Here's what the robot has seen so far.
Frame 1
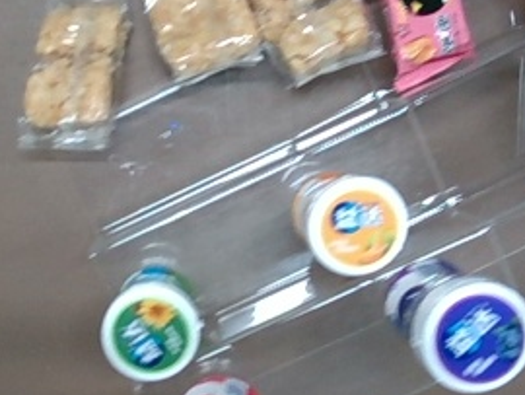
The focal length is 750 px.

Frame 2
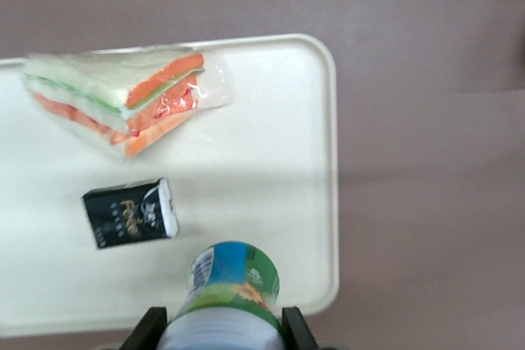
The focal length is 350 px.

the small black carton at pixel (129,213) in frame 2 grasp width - 5.3 centimetres
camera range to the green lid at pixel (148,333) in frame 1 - 42.5 centimetres
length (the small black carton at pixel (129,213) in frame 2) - 7.6 centimetres
